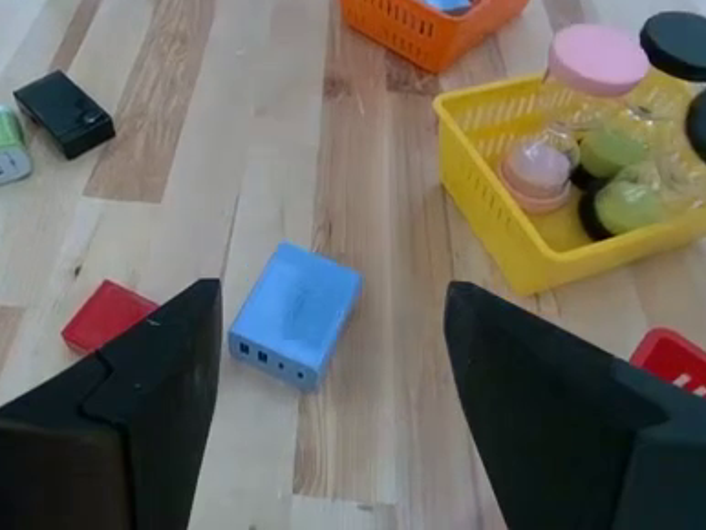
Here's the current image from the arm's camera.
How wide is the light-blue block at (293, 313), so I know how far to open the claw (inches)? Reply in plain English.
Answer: To fit around the light-blue block at (293, 313), the fingers should spread 1.8 inches.
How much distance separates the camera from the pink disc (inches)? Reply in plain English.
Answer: The distance between the lens and the pink disc is 10.8 inches.
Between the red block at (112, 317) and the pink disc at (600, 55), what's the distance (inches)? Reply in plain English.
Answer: The Euclidean distance from the red block at (112, 317) to the pink disc measures 10.2 inches.
